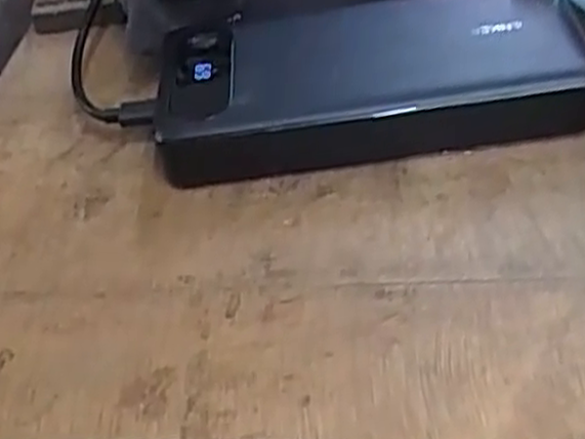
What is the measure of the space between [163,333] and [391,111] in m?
0.10

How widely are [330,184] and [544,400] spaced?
10.6cm

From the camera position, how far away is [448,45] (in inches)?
11.08

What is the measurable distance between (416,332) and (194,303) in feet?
0.23

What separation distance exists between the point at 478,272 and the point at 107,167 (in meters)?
0.14

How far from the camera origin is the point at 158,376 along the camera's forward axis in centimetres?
23.7

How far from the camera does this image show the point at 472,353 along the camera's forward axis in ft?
0.74

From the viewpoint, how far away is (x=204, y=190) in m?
0.29

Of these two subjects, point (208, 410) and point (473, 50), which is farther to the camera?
point (473, 50)

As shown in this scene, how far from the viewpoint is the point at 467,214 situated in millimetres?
264

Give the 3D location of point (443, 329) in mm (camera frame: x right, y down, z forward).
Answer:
(43, 32, 233)

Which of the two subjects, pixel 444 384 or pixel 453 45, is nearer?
pixel 444 384

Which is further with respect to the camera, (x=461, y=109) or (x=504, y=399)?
(x=461, y=109)

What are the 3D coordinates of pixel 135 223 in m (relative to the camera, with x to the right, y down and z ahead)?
(-0.054, 0.001, 0.287)

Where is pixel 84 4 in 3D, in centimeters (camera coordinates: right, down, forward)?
(-9.6, -9.9, 38.1)

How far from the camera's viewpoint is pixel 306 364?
23.1 centimetres

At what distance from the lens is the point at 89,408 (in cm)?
23.4

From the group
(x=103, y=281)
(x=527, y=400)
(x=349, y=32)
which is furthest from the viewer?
(x=349, y=32)

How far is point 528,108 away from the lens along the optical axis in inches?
10.70

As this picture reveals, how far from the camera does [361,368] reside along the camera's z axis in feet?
0.75

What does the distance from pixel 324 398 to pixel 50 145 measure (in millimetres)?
161

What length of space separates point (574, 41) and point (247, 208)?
13.0 centimetres

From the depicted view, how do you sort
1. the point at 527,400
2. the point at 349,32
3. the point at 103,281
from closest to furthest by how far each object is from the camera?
the point at 527,400
the point at 103,281
the point at 349,32
